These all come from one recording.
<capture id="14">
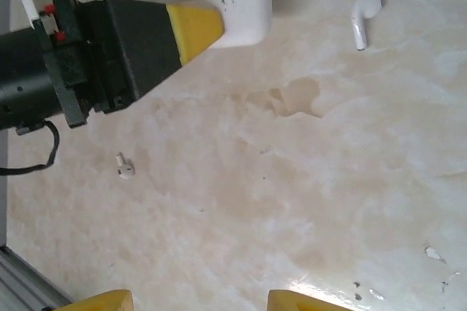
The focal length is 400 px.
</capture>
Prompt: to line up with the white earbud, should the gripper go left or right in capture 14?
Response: Right

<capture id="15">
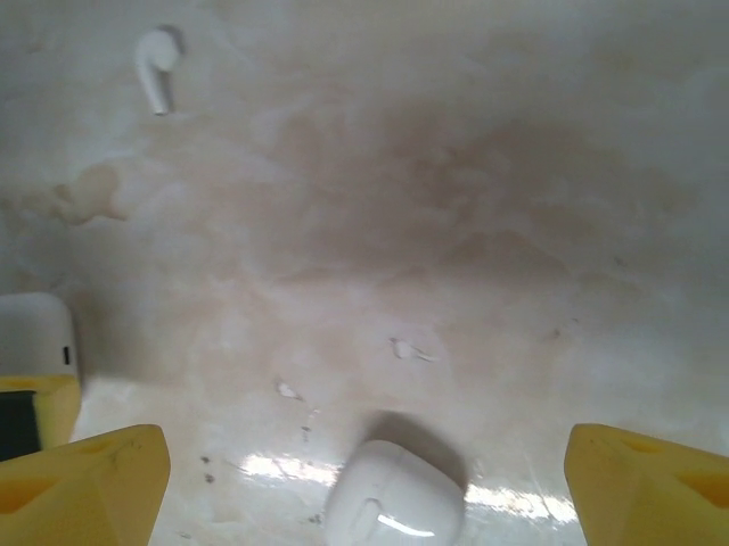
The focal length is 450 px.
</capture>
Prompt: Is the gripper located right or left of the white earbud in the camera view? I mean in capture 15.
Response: Right

